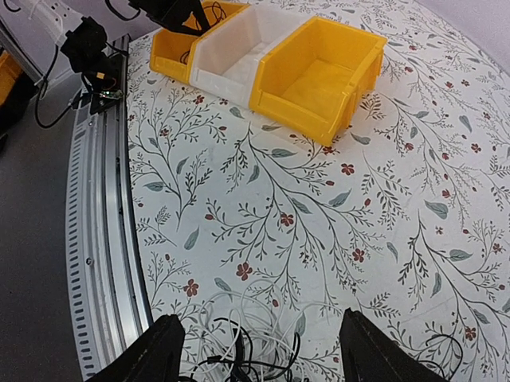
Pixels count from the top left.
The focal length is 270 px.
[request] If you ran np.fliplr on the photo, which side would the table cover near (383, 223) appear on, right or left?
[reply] Left
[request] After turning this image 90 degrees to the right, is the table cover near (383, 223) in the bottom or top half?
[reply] Bottom
